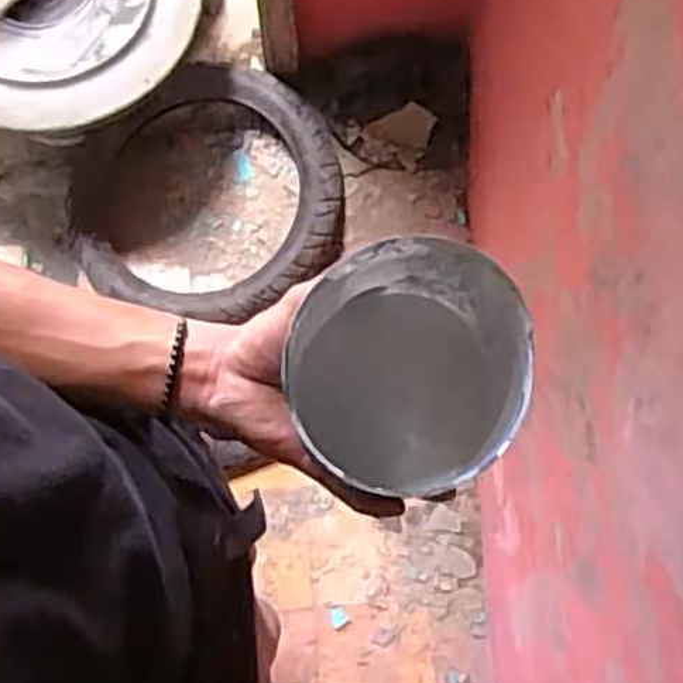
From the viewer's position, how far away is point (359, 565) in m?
1.61

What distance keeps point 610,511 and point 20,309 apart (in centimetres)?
64.4

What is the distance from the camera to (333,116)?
5.472 feet

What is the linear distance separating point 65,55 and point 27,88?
77mm

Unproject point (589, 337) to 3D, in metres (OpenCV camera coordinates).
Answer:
(0.261, -0.004, 0.939)

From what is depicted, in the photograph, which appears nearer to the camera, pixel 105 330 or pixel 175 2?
pixel 105 330

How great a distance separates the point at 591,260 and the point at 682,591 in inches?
14.11

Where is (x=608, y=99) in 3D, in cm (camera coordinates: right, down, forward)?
(27.1, -24.5, 89.2)

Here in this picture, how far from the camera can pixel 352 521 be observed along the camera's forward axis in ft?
5.34

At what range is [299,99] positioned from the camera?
1.61m

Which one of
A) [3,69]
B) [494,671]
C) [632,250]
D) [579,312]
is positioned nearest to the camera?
[632,250]

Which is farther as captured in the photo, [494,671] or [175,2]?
[494,671]

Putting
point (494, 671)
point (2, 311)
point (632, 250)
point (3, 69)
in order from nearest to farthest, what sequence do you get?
point (2, 311)
point (632, 250)
point (3, 69)
point (494, 671)

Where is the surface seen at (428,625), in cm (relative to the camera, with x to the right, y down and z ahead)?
(15.3, 49.6, 159.1)

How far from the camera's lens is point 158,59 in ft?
4.58

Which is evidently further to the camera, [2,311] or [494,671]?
[494,671]

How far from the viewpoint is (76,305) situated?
1.750 ft

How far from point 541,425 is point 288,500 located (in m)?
0.60

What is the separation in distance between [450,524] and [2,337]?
3.981ft

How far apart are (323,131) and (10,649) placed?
1.37 meters

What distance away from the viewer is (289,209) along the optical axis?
169.4 centimetres

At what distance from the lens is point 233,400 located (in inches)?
20.83

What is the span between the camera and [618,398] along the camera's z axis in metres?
0.85
